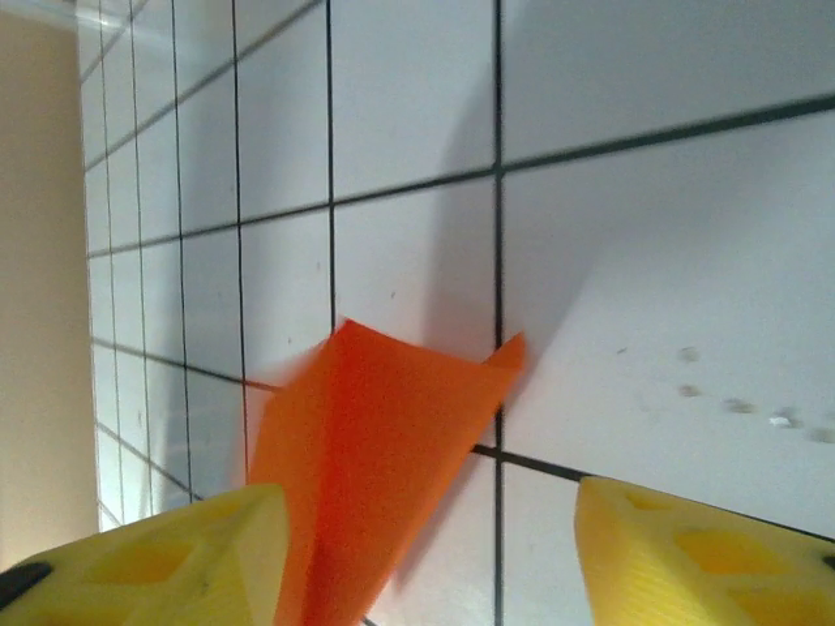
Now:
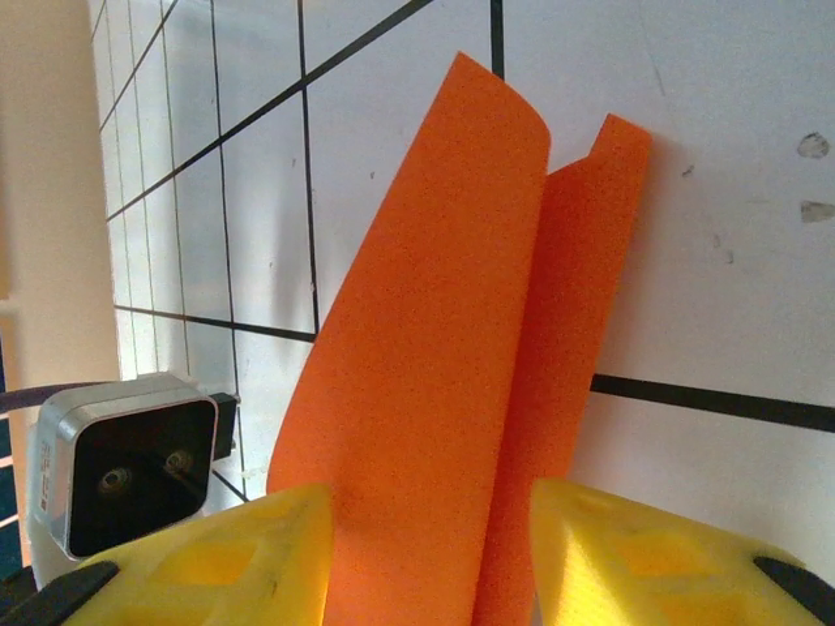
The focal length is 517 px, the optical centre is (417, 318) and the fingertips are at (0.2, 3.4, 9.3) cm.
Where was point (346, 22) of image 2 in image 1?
[375, 171]
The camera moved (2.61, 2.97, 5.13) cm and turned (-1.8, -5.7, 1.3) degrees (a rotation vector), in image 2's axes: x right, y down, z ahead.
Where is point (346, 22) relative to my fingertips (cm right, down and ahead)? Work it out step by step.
Same point in image 1: (375, 171)
Lens distortion: small
With the camera's turn undone = (375, 171) rotated by (1.8, 5.7, -1.3) degrees = (423, 154)
Shift in y = 154 − 22 = 132 px
Pixels from centre = 154 − 318 = -164 px
Depth = (focal length × move down − pixels from centre × move ahead) / shift = (517 × 2.97 − (-164) × 5.13) / 132 = (1535.49 − (-841.32)) / 132 = 2376.81 / 132 = 18.0 cm
Right of the camera = (x − centre x) × depth / focal length = (346 − 417) × 18.0 / 517 = -2.5 cm
Down from the camera = (y − centre y) × depth / focal length = (22 − 318) × 18.0 / 517 = -10.3 cm
Offset = (right, down, depth) − fingertips = (-2.5, -10.3, 18.0) − (0.2, 3.4, 9.3) = (-2.7, -13.7, 8.7) cm
Is that point where the fingertips would close? no
